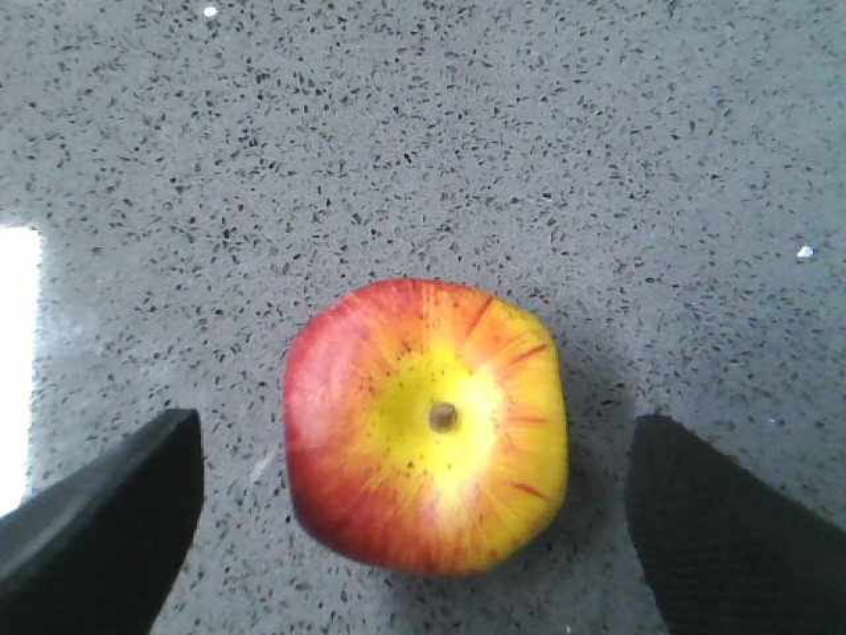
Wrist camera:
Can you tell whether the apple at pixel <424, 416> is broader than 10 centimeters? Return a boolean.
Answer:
False
